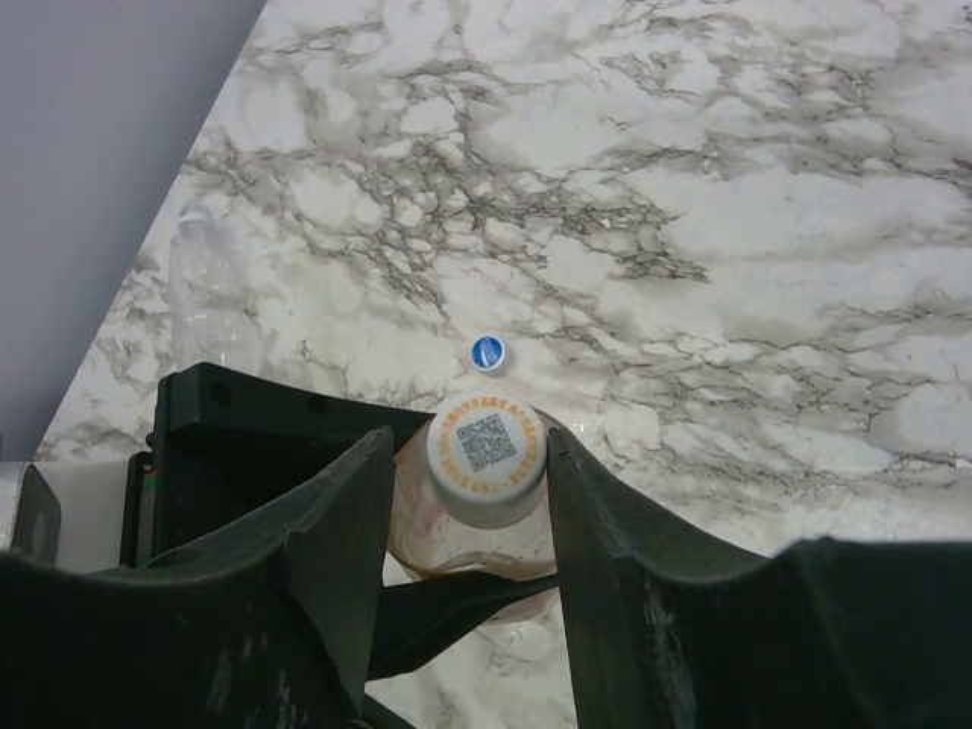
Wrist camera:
Does a band rising from the image's bottom edge touch the small blue cap @ column 488, row 353 before it touches the bottle @ column 471, row 508?
no
Moving at the same steady speed straight from the camera, which could the gripper reach first, the bottle @ column 471, row 508 or the small blue cap @ column 488, row 353?
the bottle
